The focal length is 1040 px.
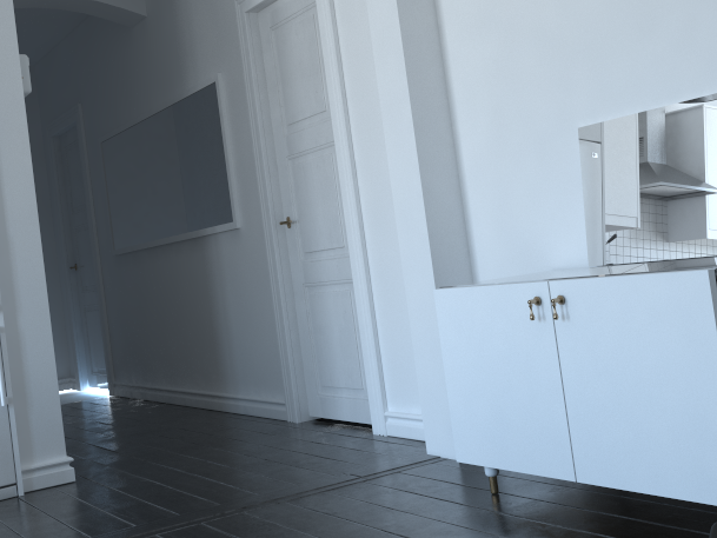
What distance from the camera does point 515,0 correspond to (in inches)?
156

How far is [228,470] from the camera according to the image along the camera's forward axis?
4730 mm

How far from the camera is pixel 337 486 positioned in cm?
410

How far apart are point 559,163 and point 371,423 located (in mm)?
2008

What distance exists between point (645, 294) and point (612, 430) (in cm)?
43

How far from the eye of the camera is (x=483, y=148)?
4242mm

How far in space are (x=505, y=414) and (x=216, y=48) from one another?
3.64 meters

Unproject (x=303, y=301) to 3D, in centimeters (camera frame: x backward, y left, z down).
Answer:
(-582, 31, 18)

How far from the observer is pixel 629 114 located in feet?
11.7

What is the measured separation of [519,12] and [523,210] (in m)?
0.77

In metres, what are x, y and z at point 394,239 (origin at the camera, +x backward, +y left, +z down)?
(-4.87, -0.17, -0.14)

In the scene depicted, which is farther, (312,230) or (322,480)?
(312,230)

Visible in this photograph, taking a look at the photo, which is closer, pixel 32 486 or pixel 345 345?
pixel 32 486

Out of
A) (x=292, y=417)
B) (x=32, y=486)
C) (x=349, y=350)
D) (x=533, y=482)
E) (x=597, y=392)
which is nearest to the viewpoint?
(x=597, y=392)

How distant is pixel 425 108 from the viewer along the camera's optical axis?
170 inches

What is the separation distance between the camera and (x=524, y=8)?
3.93m

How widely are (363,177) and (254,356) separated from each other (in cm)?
173

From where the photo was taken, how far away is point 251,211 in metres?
6.12

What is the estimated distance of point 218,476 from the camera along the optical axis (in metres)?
4.62

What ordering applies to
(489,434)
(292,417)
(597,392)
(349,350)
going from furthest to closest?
(292,417) → (349,350) → (489,434) → (597,392)

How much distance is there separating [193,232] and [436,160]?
2.87 m

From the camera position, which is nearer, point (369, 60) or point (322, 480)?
point (322, 480)

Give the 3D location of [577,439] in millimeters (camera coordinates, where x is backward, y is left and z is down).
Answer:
(-3164, -656, 510)
